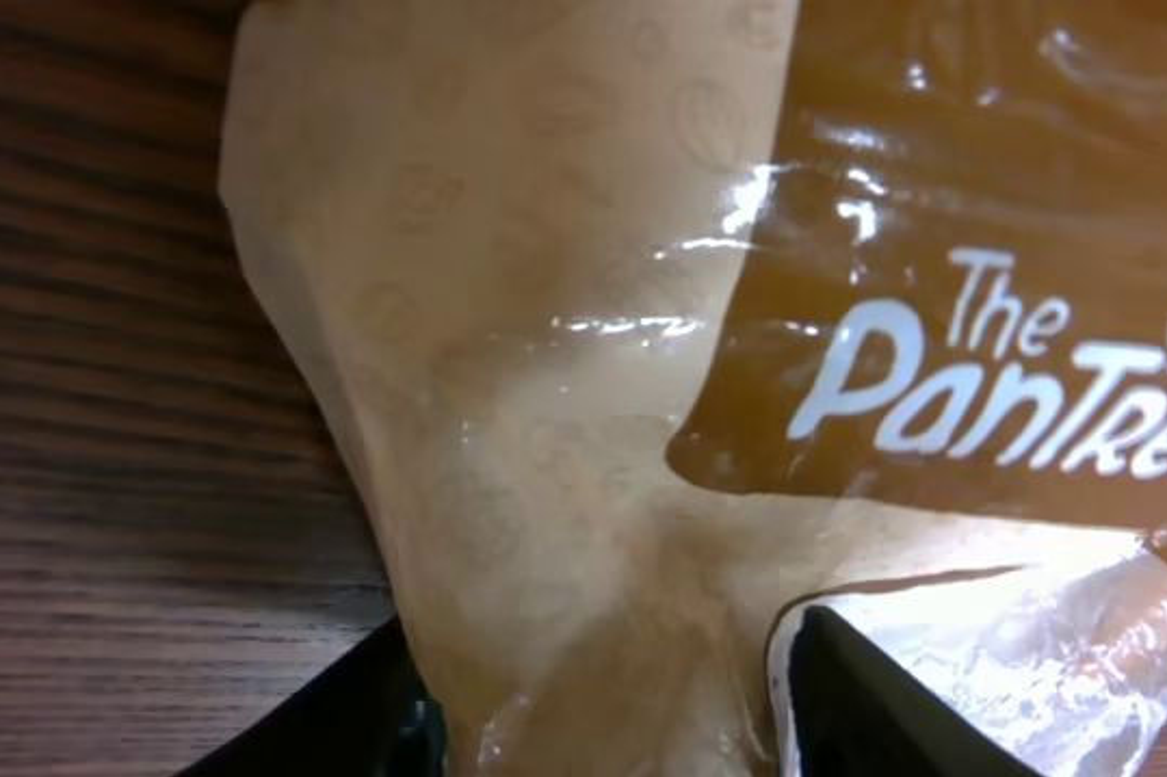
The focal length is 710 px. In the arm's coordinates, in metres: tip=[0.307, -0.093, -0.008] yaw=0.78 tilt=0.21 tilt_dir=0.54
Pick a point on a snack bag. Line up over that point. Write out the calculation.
Snack bag: at (776, 293)
Spot straight below the gripper: (600, 640)
Error right in the image ≈ 0.020 m
Error up in the image ≈ 0.047 m
Image right, in the arm's axes = (cos(yaw), sin(yaw)) = (cos(0.78), sin(0.78)) = (0.711, 0.703)
Image up, in the arm's axes = (-sin(yaw), cos(yaw)) = (-0.703, 0.711)
Move = error right × image right + error up × image up = 0.020 × (0.711, 0.703) + 0.047 × (-0.703, 0.711) = (-0.019, 0.047) m
Target = tip + move = (0.307, -0.093) + (-0.019, 0.047) = (0.288, -0.046) m
Length of the move = √((-0.019)² + 0.047²) = 0.051 m
Lined up before moving (within 0.02 m)? 0.051 ≥ 0.02, so no
